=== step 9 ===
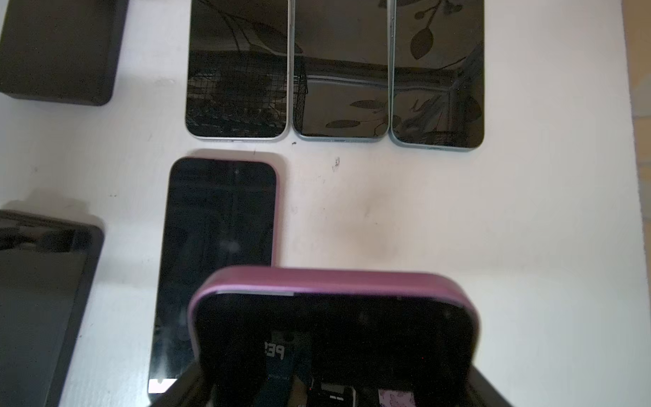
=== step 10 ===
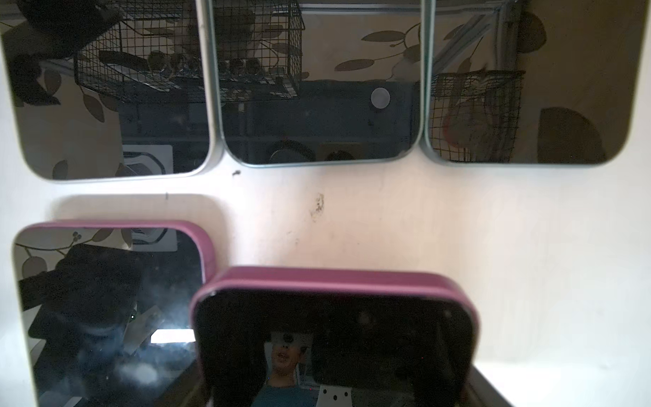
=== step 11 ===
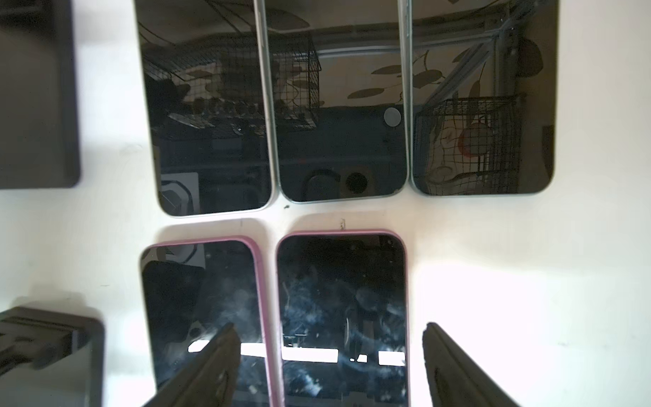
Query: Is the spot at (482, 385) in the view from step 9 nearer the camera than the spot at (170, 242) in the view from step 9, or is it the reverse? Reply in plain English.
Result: Between the spot at (170, 242) in the view from step 9 and the spot at (482, 385) in the view from step 9, the nearer to the camera turns out to be the spot at (482, 385) in the view from step 9.
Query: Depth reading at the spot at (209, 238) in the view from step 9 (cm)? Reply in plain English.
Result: The range from the camera to the spot at (209, 238) in the view from step 9 is 16.0 cm.
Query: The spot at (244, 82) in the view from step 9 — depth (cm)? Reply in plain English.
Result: The depth of the spot at (244, 82) in the view from step 9 is 17.0 cm.
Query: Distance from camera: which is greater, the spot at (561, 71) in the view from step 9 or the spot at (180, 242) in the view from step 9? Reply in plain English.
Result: Between the spot at (180, 242) in the view from step 9 and the spot at (561, 71) in the view from step 9, the one that lies farther from the camera is the spot at (561, 71) in the view from step 9.
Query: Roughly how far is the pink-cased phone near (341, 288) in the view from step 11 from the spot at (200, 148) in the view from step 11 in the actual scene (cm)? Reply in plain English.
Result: As the crow flies, the pink-cased phone near (341, 288) in the view from step 11 to the spot at (200, 148) in the view from step 11 is 10.9 cm.
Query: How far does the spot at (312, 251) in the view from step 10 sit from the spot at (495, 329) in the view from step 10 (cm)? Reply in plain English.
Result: A string stretched from the spot at (495, 329) in the view from step 10 to the spot at (312, 251) in the view from step 10 would measure 8.2 cm.
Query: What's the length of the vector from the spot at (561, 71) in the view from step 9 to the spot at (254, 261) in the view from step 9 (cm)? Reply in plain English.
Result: The spot at (561, 71) in the view from step 9 and the spot at (254, 261) in the view from step 9 sit about 28.1 cm from each other.
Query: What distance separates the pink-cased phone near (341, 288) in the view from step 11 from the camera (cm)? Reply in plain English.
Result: The distance from the camera to the pink-cased phone near (341, 288) in the view from step 11 is 13.1 cm.
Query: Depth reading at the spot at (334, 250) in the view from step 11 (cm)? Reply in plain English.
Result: The distance between the camera and the spot at (334, 250) in the view from step 11 comes out to 13.0 cm.
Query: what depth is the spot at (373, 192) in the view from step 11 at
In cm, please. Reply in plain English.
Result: Measured from the camera, the spot at (373, 192) in the view from step 11 is 12.9 cm away.
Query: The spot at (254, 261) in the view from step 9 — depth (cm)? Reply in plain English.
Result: The z-distance from the camera to the spot at (254, 261) in the view from step 9 is 15.9 cm.
